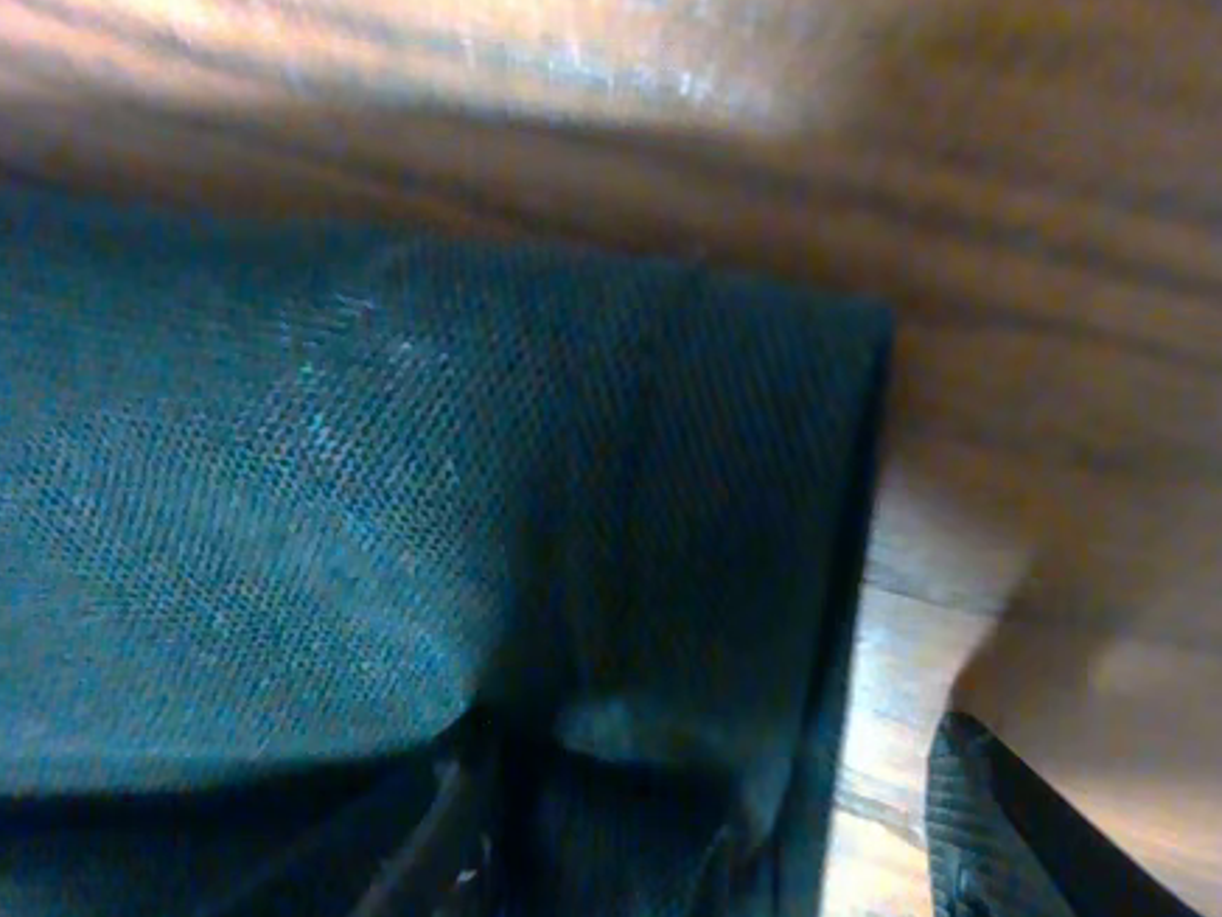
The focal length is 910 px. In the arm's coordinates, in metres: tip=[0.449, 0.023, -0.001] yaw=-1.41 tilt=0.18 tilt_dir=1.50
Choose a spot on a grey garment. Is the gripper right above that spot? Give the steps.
Grey garment: pixel (301, 486)
Where the gripper would land: (718, 783)
Error right in the image ≈ -0.038 m
Error up in the image ≈ 0.033 m
Image right, in the arm's axes = (cos(yaw), sin(yaw)) = (cos(-1.41), sin(-1.41)) = (0.160, -0.987)
Image up, in the arm's axes = (-sin(yaw), cos(yaw)) = (0.987, 0.160)
Move = error right × image right + error up × image up = -0.038 × (0.160, -0.987) + 0.033 × (0.987, 0.160) = (0.026, 0.043) m
New position = tip + move = (0.449, 0.023) + (0.026, 0.043) = (0.475, 0.066) m
Length of the move = √(0.026² + 0.043²) = 0.050 m
Lined up (within 0.02 m)? 0.050 ≥ 0.02, so no
